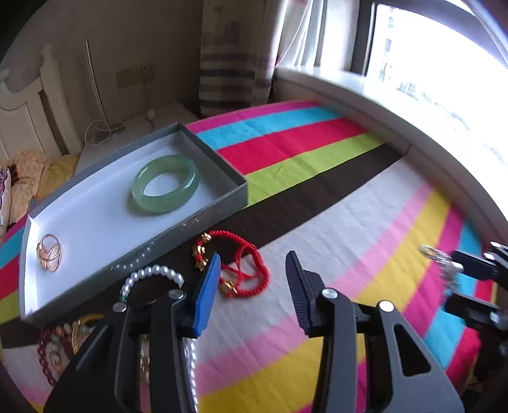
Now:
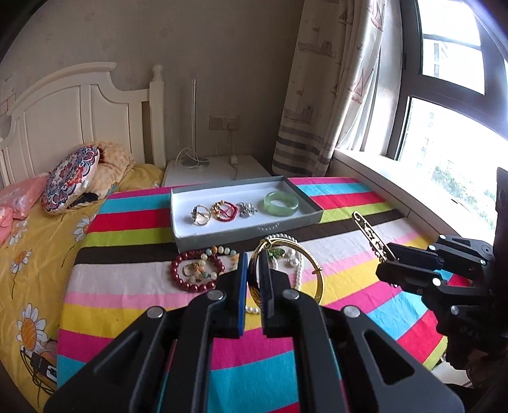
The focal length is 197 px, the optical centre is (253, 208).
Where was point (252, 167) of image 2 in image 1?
[175, 116]
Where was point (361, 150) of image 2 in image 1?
[316, 64]
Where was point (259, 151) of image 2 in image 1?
[186, 94]
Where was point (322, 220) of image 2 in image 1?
[254, 199]
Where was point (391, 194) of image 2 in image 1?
[374, 120]
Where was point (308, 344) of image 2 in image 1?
on the gripper
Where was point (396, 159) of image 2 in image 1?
[364, 74]
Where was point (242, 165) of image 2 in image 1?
[162, 118]
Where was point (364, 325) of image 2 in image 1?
on the gripper
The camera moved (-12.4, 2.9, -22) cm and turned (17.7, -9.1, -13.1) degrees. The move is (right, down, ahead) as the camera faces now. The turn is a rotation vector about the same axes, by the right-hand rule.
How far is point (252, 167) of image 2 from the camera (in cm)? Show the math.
In image 1: (175, 116)
Lens distortion: too large to triangulate
Depth by eye ≈ 102.1 cm
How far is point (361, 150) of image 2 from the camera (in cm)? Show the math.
In image 1: (316, 64)
Lens distortion: too large to triangulate
Depth by eye ≈ 81.6 cm
